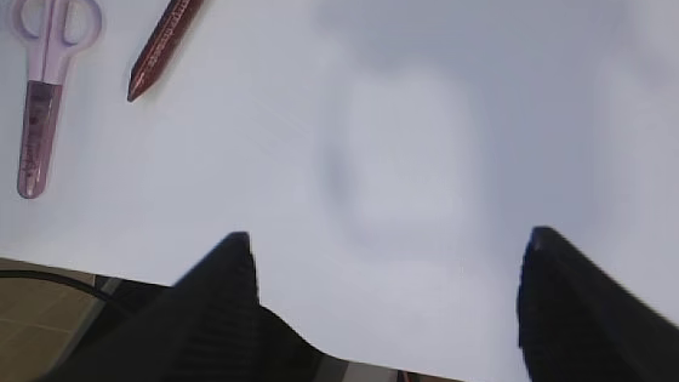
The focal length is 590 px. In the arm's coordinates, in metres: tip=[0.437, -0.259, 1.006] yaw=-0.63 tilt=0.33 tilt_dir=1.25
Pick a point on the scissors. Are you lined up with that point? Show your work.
Scissors: pixel (50, 50)
Spot straight below the gripper: (417, 123)
Offset right in the image: about -0.211 m
Offset up in the image: about 0.040 m
Image right, in the arm's axes = (cos(yaw), sin(yaw)) = (cos(-0.63), sin(-0.63)) = (0.808, -0.589)
Image up, in the arm's axes = (-sin(yaw), cos(yaw)) = (0.589, 0.808)
Move = offset right * image right + offset up * image up = -0.211 * (0.808, -0.589) + 0.040 * (0.589, 0.808) = (-0.147, 0.157) m
New position = tip + move = (0.437, -0.259) + (-0.147, 0.157) = (0.290, -0.102) m
Distance to move = sqrt((-0.147)^2 + 0.157^2) = 0.215 m
Lined up (within 0.02 m)? 0.215 >= 0.02, so no
